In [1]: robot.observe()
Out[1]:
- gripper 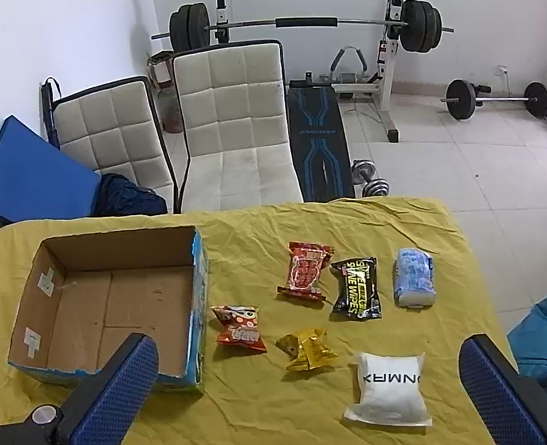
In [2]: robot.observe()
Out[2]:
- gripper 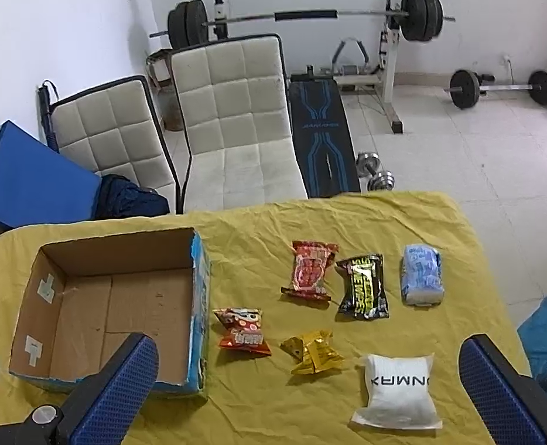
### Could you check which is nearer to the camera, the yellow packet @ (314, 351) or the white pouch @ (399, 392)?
Comparing the yellow packet @ (314, 351) with the white pouch @ (399, 392), the nearer to the camera is the white pouch.

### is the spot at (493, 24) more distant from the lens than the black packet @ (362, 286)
yes

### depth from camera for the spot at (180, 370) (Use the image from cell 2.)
The z-distance from the camera to the spot at (180, 370) is 520 mm.

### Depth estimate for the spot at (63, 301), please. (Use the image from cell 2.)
The camera sees the spot at (63, 301) at a depth of 615 mm.

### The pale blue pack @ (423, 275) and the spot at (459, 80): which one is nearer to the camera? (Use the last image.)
From the camera's viewpoint, the closer of the pale blue pack @ (423, 275) and the spot at (459, 80) is the pale blue pack @ (423, 275).

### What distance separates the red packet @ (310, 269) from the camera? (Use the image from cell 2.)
In camera coordinates, the red packet @ (310, 269) has a depth of 599 mm.

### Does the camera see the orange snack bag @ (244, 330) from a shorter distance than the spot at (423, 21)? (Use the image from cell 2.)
yes

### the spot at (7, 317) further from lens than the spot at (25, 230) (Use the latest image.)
no

